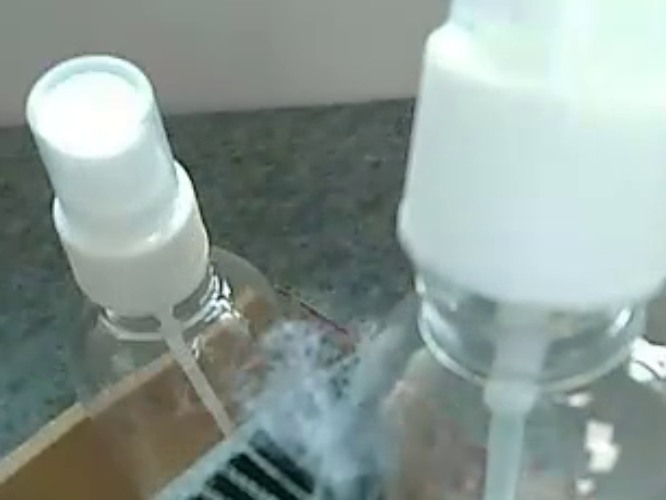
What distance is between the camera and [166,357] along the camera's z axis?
186 millimetres

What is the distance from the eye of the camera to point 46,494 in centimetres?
23.7

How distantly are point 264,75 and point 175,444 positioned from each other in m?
0.21

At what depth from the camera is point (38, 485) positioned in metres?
0.23

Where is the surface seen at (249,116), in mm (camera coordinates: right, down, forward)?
(-33, -53, 393)

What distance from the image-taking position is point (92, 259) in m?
0.17

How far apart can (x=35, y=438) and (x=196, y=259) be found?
88mm

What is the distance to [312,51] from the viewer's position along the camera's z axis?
1.214 ft

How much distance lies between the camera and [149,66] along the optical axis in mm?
383

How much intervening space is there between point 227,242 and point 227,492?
9.37 inches

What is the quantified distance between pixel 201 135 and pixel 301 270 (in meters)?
0.09

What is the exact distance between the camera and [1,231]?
369 millimetres

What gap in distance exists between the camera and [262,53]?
0.37 meters

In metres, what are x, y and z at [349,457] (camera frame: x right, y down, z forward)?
(0.002, 0.023, 0.110)

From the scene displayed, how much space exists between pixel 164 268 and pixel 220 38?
0.22 meters

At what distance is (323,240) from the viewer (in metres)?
0.33

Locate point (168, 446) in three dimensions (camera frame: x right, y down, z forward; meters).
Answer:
(-0.033, 0.040, 0.205)
